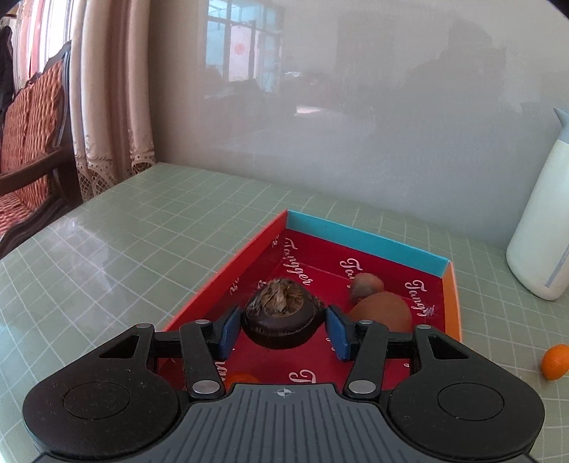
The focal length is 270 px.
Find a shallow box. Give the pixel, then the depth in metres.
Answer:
(366, 242), 0.233 metres

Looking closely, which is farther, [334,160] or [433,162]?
[334,160]

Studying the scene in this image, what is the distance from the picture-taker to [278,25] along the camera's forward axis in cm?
32.1

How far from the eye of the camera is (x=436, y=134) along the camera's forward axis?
0.32m

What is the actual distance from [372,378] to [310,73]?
16.55 inches

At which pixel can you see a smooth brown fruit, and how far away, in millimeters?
(382, 308), 176 millimeters

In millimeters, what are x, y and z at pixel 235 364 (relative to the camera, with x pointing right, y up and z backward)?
(-36, -84, -176)

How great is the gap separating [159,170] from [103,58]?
0.963 ft

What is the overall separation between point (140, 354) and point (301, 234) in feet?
0.66

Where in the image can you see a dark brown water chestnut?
(280, 315)

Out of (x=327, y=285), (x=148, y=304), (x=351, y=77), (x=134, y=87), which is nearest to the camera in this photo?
(x=148, y=304)

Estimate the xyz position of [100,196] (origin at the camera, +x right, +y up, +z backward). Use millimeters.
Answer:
(-316, 87, -370)

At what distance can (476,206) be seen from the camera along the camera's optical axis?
0.34 meters

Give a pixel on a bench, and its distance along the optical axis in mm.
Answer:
[142, 227], 305 mm

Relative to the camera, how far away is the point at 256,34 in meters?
0.34

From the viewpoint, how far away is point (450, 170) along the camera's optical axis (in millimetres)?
337

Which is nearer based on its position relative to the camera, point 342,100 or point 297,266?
point 297,266

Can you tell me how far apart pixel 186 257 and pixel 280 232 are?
0.10m

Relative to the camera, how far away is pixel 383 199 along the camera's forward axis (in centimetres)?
41.0

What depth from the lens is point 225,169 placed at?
0.51m

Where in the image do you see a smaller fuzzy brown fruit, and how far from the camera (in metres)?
(366, 283), 0.214 metres

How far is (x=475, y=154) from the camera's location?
30.6 cm
